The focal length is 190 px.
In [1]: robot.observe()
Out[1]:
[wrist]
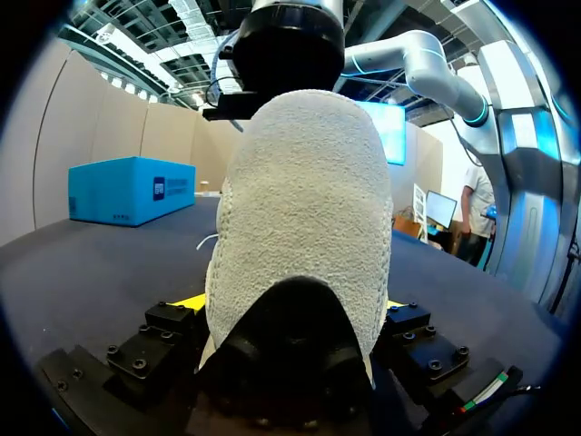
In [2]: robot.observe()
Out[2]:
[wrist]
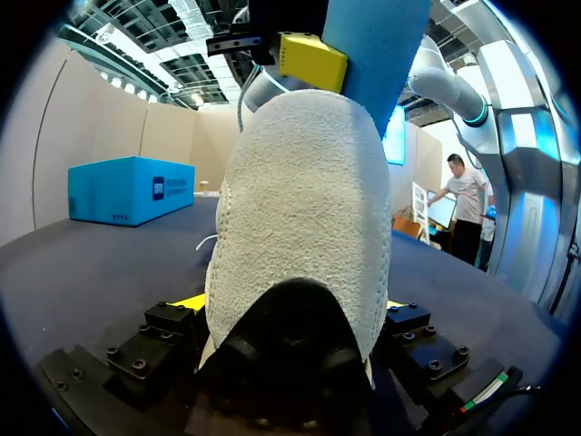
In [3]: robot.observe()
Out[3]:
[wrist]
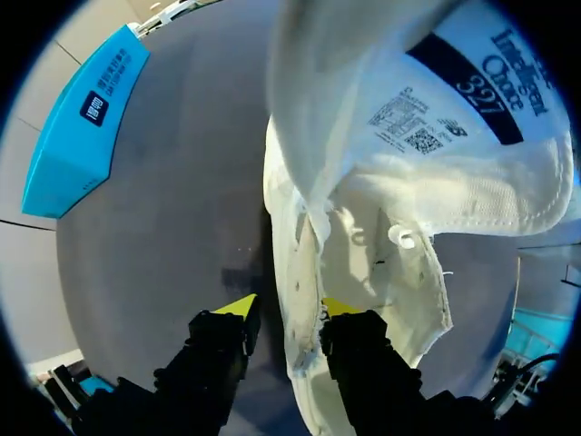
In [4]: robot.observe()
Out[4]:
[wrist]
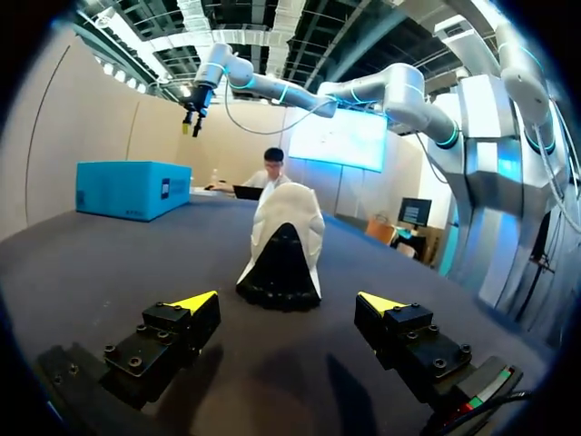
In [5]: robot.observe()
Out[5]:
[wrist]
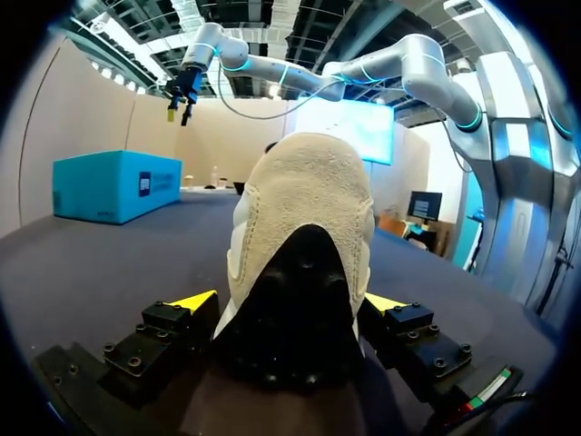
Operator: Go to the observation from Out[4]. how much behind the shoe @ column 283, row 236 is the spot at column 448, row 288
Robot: 0.079 m
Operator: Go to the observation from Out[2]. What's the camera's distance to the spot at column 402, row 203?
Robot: 2.027 m
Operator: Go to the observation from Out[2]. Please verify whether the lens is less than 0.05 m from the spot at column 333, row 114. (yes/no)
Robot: no
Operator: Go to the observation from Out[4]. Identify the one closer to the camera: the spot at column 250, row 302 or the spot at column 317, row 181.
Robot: the spot at column 250, row 302
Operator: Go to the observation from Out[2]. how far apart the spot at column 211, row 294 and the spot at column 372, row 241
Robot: 0.059 m
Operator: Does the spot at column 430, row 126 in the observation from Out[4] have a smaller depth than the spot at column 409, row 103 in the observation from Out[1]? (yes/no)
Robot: yes
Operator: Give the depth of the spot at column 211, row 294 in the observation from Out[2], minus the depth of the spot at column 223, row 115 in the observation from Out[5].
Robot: -2.027 m
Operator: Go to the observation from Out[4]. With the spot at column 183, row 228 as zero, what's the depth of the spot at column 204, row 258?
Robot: -0.110 m
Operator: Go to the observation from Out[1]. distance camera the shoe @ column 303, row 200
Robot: 0.060 m
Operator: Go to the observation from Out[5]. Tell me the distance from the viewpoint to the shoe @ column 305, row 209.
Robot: 0.058 m
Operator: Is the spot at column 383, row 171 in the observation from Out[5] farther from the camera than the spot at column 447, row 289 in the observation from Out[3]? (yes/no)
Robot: yes
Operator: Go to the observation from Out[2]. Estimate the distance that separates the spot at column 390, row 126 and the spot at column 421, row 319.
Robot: 2.057 m
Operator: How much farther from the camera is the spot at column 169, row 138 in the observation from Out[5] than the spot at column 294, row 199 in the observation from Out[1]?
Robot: 1.973 m
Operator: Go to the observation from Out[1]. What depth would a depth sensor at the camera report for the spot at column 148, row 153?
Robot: 1.813 m
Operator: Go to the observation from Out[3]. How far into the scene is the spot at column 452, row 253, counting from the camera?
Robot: 0.155 m
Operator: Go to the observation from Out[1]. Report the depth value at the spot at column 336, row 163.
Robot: 0.063 m
